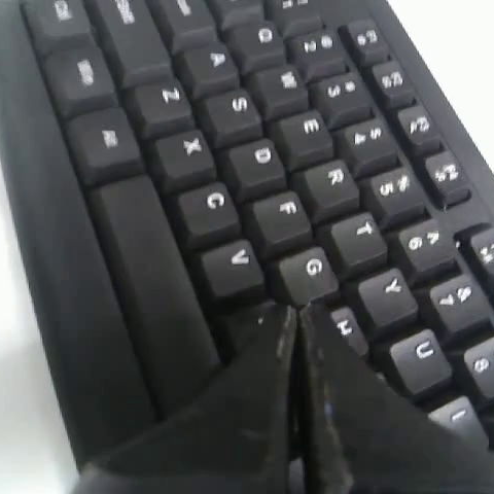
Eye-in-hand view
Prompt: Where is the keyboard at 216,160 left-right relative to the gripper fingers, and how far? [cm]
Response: 2.3cm to the left

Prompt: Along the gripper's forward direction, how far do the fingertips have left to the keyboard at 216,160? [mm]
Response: roughly 51mm

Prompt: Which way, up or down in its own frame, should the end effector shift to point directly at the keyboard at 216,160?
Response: up

